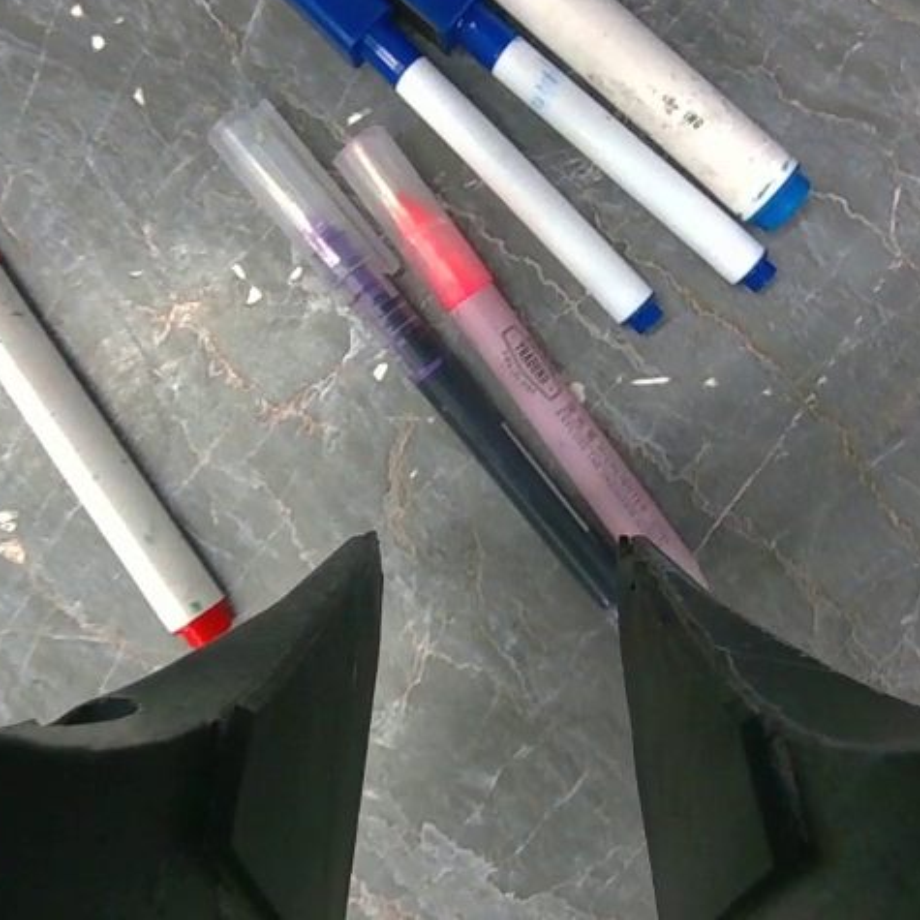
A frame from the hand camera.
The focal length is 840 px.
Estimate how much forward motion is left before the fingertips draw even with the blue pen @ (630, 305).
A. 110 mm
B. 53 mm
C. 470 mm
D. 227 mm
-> B.
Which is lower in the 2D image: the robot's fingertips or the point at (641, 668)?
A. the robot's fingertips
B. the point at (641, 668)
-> B.
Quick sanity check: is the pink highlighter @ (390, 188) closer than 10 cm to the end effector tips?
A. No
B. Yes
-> B.
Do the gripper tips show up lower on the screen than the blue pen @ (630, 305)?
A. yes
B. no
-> A.
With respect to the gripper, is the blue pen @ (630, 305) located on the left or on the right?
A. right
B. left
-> A.
